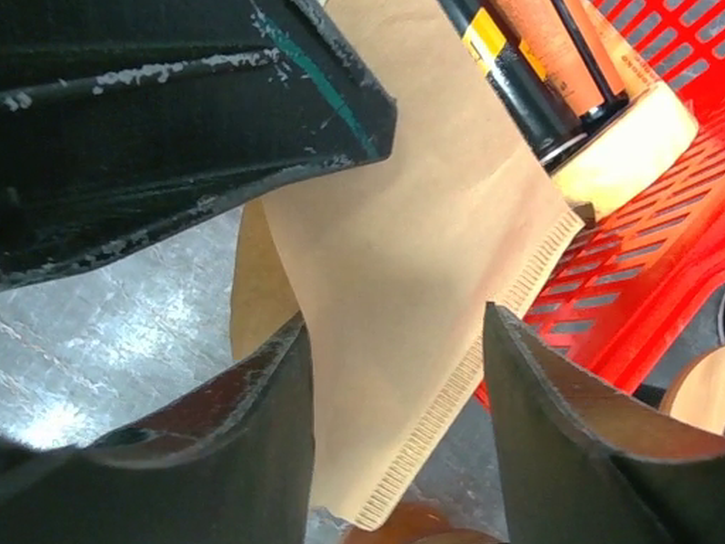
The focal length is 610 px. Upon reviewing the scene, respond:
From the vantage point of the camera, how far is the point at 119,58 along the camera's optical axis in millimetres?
83

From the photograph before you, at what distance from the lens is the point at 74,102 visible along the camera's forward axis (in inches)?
3.19

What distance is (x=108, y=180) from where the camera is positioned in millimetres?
89

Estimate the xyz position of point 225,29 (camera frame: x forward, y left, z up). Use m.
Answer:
(0.092, 0.020, 0.037)

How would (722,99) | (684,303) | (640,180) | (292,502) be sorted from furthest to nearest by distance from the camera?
(722,99), (640,180), (684,303), (292,502)

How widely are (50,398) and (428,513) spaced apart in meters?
0.25

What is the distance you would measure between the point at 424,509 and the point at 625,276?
0.748 feet

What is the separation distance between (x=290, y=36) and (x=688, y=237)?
18.6 cm

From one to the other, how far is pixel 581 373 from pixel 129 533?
0.07 m

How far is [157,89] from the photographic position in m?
0.09

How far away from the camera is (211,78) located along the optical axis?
0.09 metres

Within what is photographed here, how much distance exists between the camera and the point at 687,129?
0.34 metres

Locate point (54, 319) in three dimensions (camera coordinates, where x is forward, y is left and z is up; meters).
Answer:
(0.407, 0.195, -0.030)

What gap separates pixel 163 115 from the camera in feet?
0.30

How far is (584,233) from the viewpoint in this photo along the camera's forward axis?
0.34m

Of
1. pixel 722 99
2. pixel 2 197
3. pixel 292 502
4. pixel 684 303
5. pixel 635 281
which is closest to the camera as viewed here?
pixel 2 197

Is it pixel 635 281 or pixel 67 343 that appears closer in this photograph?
pixel 635 281

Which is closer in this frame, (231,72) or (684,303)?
(231,72)

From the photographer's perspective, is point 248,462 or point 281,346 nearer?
point 248,462

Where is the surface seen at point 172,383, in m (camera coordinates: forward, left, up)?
(0.406, 0.121, -0.071)

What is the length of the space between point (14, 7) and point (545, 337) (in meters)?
0.23

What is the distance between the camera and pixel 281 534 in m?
0.10
